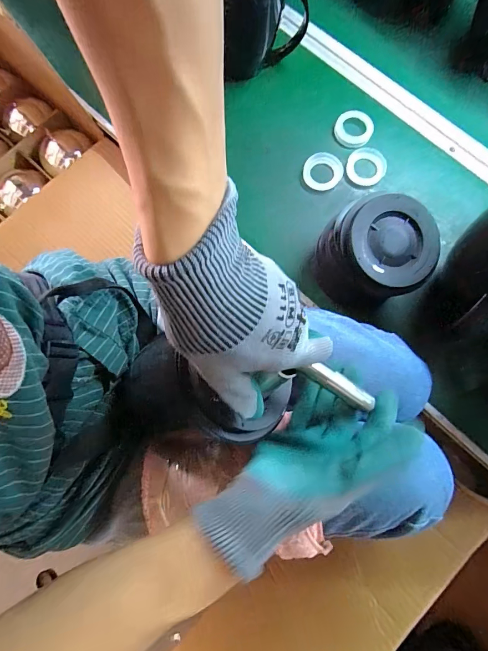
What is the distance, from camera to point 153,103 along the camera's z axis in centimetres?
12.2

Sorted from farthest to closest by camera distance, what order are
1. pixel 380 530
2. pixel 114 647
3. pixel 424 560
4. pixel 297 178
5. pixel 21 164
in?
pixel 21 164, pixel 297 178, pixel 424 560, pixel 380 530, pixel 114 647

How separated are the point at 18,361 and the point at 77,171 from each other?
0.49 metres

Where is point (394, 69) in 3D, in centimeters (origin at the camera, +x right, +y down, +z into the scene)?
(29.3, -49.8, 68.7)

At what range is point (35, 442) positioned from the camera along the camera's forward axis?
280 millimetres

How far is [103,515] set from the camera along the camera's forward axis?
0.38 meters

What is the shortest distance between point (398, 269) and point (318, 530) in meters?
0.29

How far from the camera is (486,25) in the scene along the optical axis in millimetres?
558

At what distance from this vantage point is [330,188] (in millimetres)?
549

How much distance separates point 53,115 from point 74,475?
63.4cm

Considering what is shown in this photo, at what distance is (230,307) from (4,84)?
0.80 m

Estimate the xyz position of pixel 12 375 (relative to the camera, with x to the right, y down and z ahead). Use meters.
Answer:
(-0.154, 0.033, 0.236)

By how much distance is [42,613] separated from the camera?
0.25 meters

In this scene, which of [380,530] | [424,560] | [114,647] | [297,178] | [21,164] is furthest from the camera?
[21,164]

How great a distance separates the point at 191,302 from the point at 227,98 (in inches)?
21.94

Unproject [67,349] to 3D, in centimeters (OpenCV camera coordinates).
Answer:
(-17.0, 2.3, 34.2)

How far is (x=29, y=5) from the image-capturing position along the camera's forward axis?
0.69 metres

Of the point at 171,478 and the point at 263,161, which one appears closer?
the point at 171,478

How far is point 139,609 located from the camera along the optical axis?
0.786ft

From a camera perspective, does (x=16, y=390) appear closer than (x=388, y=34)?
Yes

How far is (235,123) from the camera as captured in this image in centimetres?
59.8

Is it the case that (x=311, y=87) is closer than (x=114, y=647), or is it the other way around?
(x=114, y=647)

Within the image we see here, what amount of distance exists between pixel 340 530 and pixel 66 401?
295 mm
